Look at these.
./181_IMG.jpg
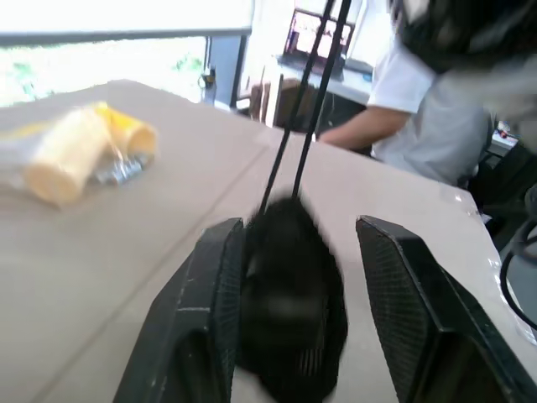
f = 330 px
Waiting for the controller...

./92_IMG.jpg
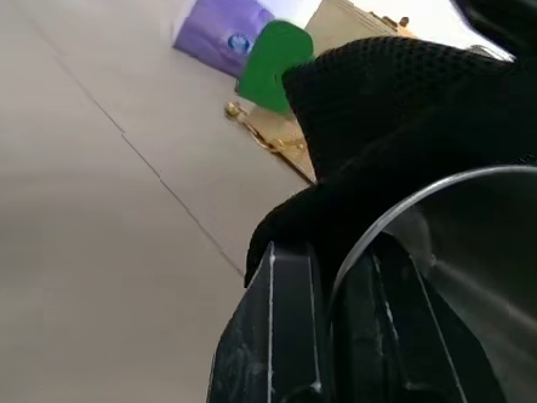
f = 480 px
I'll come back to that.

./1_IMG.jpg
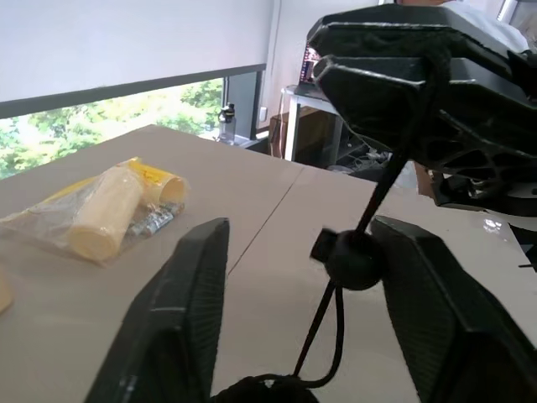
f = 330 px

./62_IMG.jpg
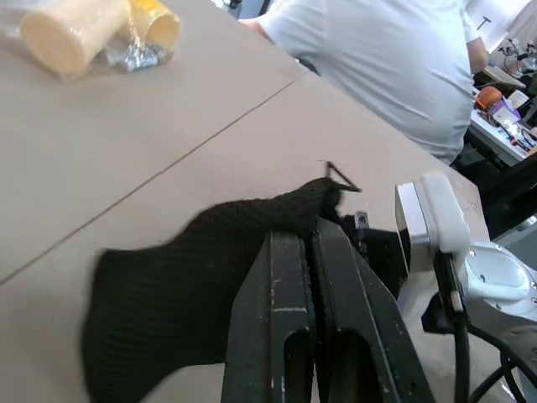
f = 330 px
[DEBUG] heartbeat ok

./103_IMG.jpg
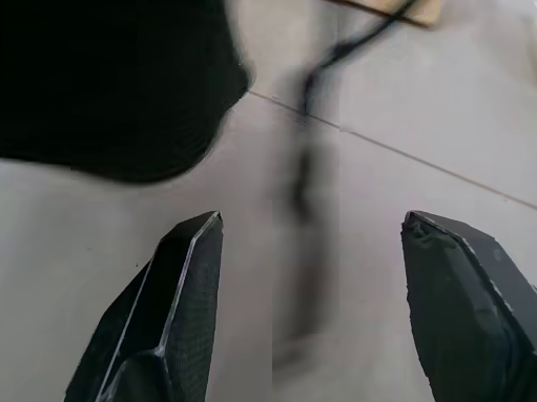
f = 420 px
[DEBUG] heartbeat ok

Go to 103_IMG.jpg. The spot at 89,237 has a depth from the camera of 12.2 centimeters.
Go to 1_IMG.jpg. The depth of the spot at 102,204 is 37.2 centimeters.
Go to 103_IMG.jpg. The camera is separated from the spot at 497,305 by 6.4 centimeters.
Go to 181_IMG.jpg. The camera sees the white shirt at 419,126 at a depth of 88.0 centimeters.
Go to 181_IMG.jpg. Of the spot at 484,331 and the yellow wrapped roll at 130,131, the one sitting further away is the yellow wrapped roll at 130,131.
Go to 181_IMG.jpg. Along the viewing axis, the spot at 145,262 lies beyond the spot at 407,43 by 19.6 centimeters.
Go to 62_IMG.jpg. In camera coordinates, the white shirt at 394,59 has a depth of 74.8 centimeters.
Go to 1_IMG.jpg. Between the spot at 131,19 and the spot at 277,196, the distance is 63.6 centimeters.
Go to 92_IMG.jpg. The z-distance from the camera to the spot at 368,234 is 7.5 centimeters.
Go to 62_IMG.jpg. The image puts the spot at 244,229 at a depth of 9.4 centimeters.
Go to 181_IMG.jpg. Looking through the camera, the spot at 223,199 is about 42.7 centimeters away.
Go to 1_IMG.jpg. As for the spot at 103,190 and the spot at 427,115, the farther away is the spot at 103,190.
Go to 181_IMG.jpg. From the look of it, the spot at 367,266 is 9.7 centimeters from the camera.
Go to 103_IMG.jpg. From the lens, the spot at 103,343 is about 6.2 centimeters away.
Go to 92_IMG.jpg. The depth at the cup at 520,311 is 10.1 centimeters.
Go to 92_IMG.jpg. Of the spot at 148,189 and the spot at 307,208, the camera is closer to the spot at 307,208.
